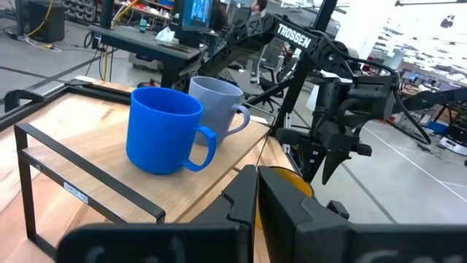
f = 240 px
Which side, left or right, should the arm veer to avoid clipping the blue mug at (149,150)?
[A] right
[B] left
A
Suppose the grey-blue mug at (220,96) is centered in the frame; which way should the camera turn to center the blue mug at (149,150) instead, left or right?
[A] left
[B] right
A
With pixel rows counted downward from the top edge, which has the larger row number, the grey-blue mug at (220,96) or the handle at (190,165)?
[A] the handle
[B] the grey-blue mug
A
